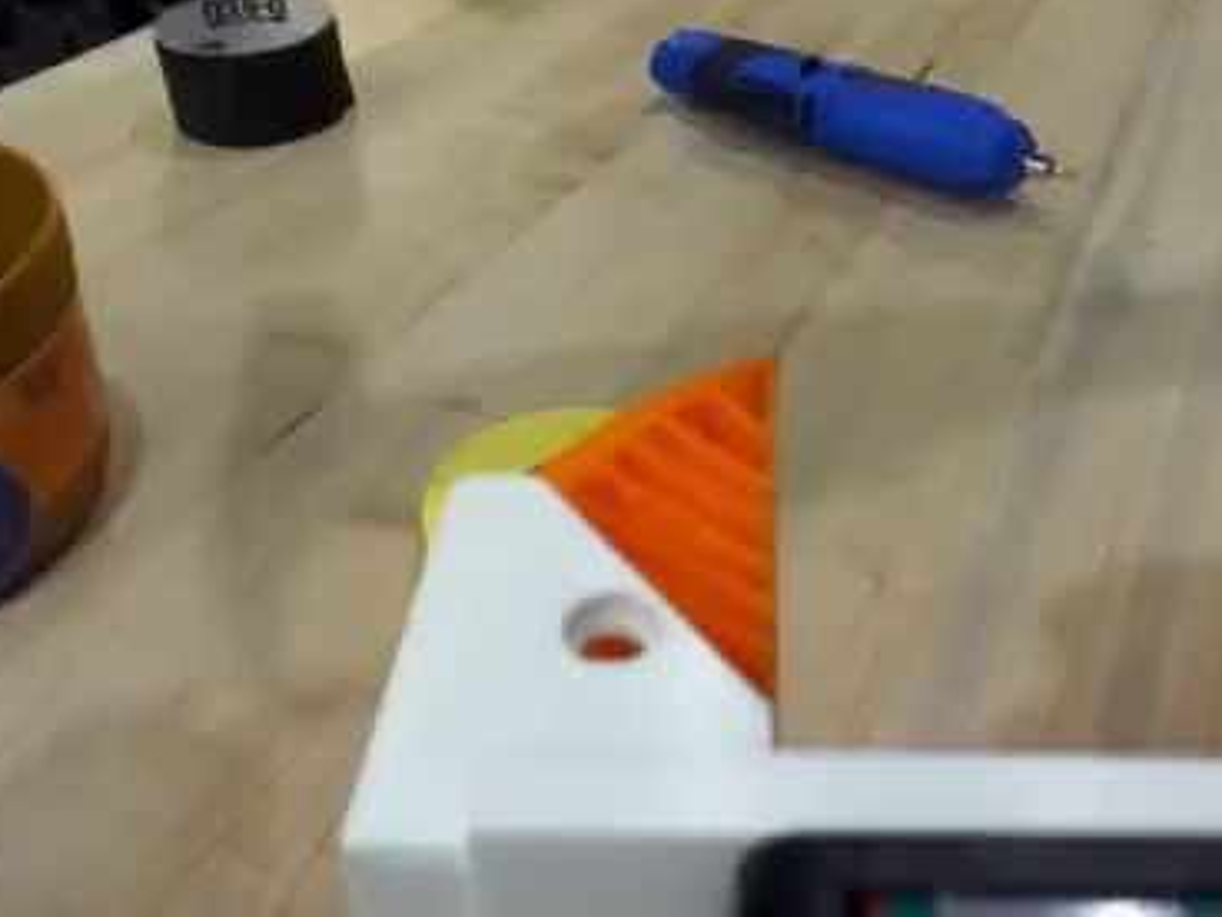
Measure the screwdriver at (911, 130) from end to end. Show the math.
Actual size ≈ 21.1 cm
Edge pixels: (657, 53), (1054, 173)
Size in the image = sqrt((1054 - 657)^2 + (173 - 53)^2) = 415 px
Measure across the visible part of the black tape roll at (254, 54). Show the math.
Actual size ≈ 8.3 cm
Edge pixels: (167, 89), (341, 45)
Size in the image = sqrt((341 - 167)^2 + (89 - 45)^2) = 179 px
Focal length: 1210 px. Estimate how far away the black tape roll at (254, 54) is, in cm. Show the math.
Distance from the camera = focal length * actual size / size in the image = 1210 * 8.3 / 179 = 56.1 cm
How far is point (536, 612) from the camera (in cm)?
13.4
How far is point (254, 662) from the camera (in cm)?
34.4
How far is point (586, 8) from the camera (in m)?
0.748
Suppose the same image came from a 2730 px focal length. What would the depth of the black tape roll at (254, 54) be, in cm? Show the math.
Distance from the camera = focal length * actual size / size in the image = 2730 * 8.3 / 179 = 126.6 cm
